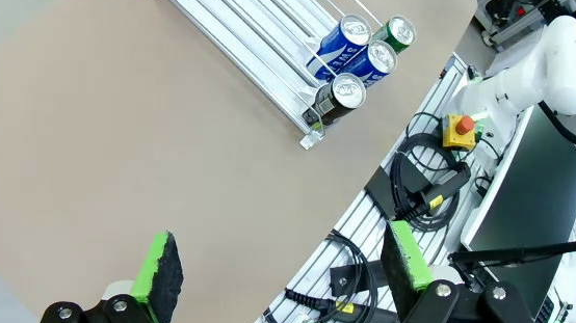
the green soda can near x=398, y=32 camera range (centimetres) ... 53.7
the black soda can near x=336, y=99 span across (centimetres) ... 5.0
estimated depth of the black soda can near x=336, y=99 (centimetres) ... 49.6
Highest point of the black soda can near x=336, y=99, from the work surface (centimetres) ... 12.6
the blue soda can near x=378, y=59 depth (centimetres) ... 51.1
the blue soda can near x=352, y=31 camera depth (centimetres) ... 51.2
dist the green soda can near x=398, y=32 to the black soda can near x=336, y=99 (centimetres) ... 16.1
